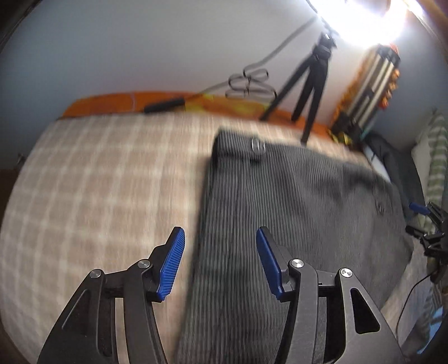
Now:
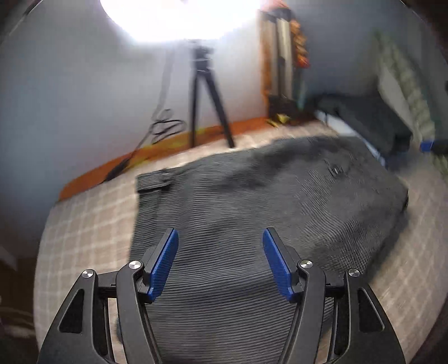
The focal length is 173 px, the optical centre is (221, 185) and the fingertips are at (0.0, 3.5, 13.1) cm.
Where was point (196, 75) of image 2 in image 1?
[309, 58]
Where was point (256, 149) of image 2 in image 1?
[343, 163]
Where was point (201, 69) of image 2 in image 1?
[319, 56]
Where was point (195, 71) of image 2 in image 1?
[310, 54]
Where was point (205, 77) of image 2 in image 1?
[312, 65]
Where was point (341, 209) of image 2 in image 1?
[374, 243]
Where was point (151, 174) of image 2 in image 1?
[240, 138]
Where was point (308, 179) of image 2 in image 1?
[363, 207]
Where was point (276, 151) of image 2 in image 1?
[355, 172]
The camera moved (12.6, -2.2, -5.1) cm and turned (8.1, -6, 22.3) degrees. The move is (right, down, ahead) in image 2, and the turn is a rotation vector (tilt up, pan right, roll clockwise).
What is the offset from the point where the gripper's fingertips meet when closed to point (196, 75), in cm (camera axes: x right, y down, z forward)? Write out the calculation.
Match in image 1: (309, 58)
Lens distortion: too large to triangulate
Estimated depth ~ 25.4 cm
Right of the camera ~ -4.2 cm
Down from the camera ~ -19.3 cm
From the fingertips = (right, down, depth) - fingertips = (-4.2, -19.3, 25.4) - (0.0, 3.5, 13.1) = (-4.2, -22.8, 12.3) cm
Would closing now pinch that exact spot? no
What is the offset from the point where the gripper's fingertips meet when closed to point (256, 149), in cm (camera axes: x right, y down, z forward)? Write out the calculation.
Match in image 1: (343, 163)
Lens distortion: too large to triangulate
Estimated depth ~ 25.0 cm
Right of the camera ~ 5.2 cm
Down from the camera ~ -5.4 cm
From the fingertips = (right, down, depth) - fingertips = (5.2, -5.4, 25.0) - (0.0, 3.5, 13.1) = (5.2, -8.9, 11.9) cm
Would closing now pinch that exact spot? no
